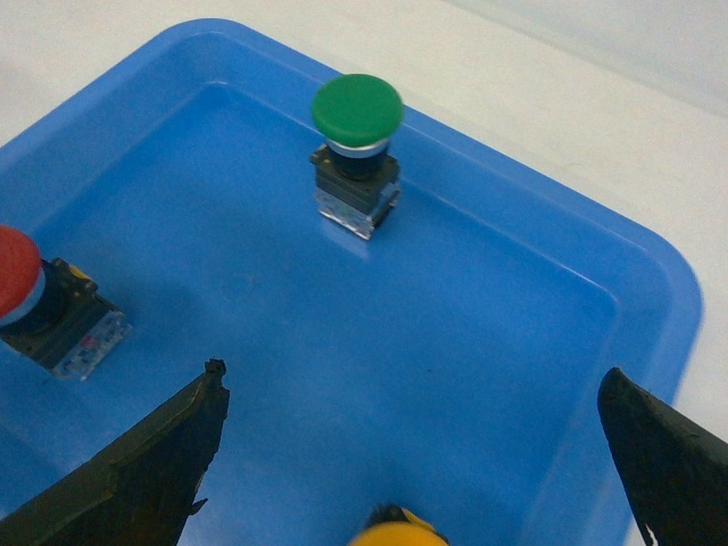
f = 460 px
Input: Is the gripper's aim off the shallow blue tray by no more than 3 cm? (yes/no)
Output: no
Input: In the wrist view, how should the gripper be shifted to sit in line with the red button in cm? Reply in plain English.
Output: Aligning the claw with the red button in the gripper's own frame takes 13.1 cm to the left and 0.3 cm up.
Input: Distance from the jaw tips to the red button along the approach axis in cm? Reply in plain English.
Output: Along where the gripper points, the separation between its tips and the red button is 6.1 cm.
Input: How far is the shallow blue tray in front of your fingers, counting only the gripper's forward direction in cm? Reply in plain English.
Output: Along the tool axis, the shallow blue tray sits beyond the tool tip by 8.9 cm.
